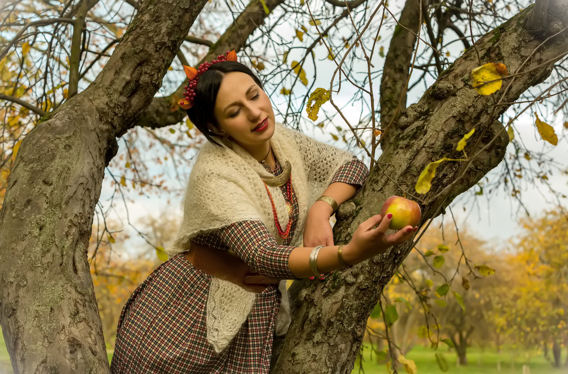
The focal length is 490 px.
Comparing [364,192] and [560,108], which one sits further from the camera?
[364,192]

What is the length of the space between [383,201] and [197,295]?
2.24 ft

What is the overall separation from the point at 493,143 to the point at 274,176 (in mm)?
809

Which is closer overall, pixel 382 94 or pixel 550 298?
pixel 382 94

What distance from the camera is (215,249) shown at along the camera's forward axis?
164cm

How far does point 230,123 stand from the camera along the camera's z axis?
160 cm

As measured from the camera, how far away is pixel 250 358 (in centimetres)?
158

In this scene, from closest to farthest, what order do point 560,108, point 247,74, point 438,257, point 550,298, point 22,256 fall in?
point 560,108 < point 22,256 < point 247,74 < point 438,257 < point 550,298

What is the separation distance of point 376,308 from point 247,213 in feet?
5.78

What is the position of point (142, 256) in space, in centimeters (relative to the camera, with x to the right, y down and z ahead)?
(-335, 166, 1171)

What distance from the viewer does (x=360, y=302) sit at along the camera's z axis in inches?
58.5

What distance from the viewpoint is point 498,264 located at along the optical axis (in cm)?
1122

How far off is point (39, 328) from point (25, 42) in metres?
2.33

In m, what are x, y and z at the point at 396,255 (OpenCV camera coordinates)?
(0.35, 0.21, 1.53)

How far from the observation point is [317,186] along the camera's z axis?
1.86m

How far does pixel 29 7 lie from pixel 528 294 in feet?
31.6

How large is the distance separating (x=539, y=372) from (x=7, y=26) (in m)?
12.1

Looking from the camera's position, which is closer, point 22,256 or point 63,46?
point 22,256

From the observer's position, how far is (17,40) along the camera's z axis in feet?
7.65

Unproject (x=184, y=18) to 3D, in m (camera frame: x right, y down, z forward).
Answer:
(-0.37, -0.63, 1.83)

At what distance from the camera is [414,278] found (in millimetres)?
10445

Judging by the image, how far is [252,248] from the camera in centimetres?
135

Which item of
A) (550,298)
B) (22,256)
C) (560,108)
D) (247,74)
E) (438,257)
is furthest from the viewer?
(550,298)
